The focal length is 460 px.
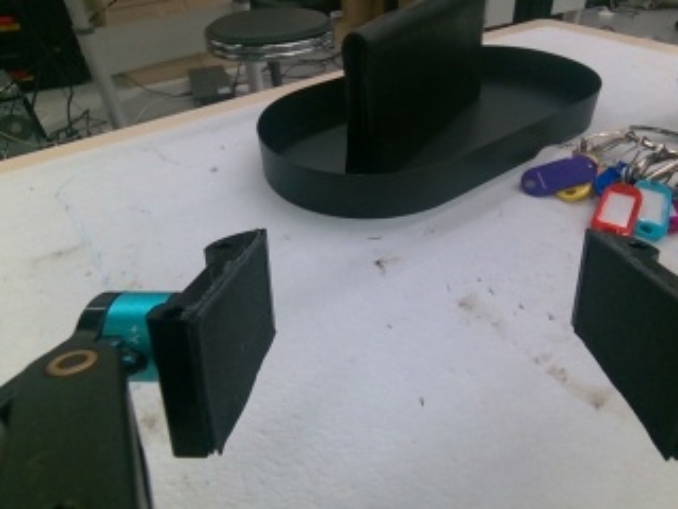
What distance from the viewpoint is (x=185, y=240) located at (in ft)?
0.895

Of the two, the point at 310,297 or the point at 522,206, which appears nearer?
the point at 310,297

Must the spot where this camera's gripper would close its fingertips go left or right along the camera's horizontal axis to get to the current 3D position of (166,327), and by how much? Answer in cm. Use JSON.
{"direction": "left", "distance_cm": 4.6}

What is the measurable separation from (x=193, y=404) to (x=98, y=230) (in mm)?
248

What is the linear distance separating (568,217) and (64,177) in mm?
341

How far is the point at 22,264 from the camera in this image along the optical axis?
26.8cm

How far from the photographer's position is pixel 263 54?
3.507 feet

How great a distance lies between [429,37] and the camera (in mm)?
295

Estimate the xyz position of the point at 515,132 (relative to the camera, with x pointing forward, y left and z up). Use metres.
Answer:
(0.292, -0.116, 0.080)

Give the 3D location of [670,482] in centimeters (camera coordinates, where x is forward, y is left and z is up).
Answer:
(14.5, -11.3, -7.8)

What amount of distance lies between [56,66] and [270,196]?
2.375 meters

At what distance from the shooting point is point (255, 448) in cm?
17.1

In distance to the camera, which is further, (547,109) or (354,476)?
(547,109)

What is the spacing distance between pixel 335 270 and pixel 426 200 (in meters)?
0.075

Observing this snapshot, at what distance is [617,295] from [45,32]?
2.587 m

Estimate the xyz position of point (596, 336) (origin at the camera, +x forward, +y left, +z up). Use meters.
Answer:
(0.097, -0.057, -0.018)

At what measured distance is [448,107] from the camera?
35.6 centimetres

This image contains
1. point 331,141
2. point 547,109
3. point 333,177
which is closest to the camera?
point 333,177

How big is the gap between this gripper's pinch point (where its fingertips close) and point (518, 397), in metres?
0.095

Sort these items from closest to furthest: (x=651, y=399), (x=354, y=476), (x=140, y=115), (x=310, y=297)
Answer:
(x=651, y=399), (x=354, y=476), (x=310, y=297), (x=140, y=115)

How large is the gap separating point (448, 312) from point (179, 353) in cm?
16.1

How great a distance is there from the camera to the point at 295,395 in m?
0.186

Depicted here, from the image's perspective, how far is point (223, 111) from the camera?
0.446 meters

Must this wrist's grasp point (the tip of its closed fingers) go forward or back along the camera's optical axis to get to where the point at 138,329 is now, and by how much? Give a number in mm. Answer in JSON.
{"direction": "back", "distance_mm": 30}

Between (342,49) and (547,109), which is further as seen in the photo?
(547,109)

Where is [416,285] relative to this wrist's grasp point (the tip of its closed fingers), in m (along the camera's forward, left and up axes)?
(0.118, -0.019, -0.008)

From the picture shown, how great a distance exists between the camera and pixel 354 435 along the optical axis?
17.0cm
